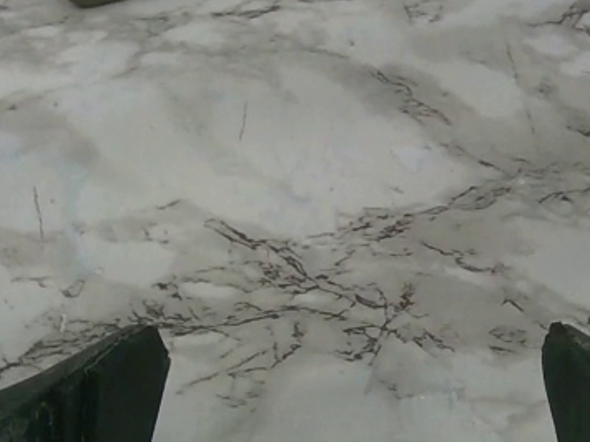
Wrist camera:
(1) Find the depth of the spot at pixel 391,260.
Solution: 239 millimetres
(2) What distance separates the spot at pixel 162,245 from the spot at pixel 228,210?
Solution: 27 millimetres
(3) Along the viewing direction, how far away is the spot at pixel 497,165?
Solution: 266 millimetres
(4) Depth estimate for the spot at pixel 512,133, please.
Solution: 276 millimetres
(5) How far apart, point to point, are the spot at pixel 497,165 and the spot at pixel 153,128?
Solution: 139 millimetres
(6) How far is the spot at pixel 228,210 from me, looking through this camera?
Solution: 245 millimetres
